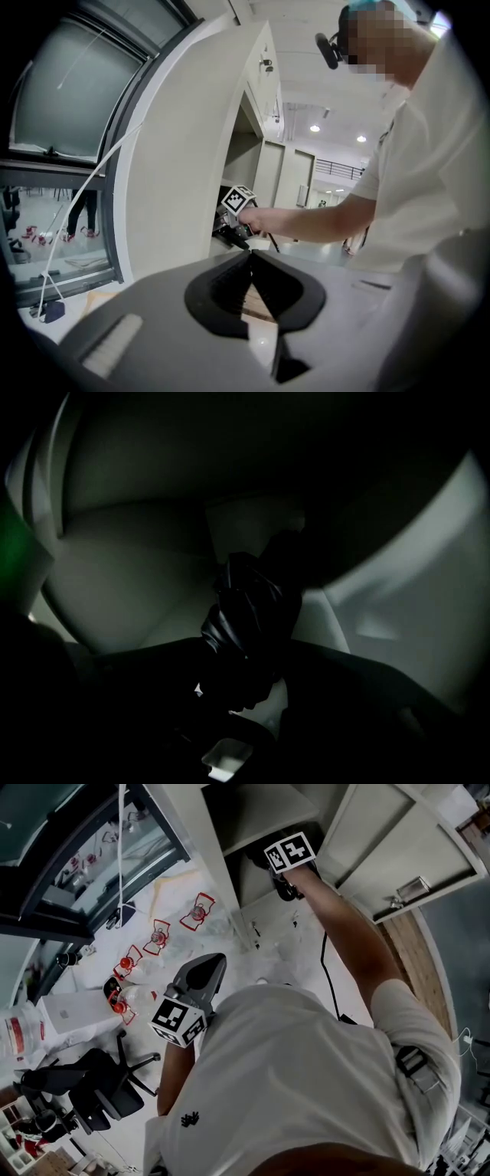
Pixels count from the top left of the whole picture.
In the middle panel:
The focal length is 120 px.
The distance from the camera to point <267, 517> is 26.6 cm.
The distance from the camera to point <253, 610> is 7.9 cm.
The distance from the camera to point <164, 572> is 19.0 cm.
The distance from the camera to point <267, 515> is 26.3 cm.
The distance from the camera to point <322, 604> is 15.0 cm.
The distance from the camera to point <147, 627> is 15.2 cm.
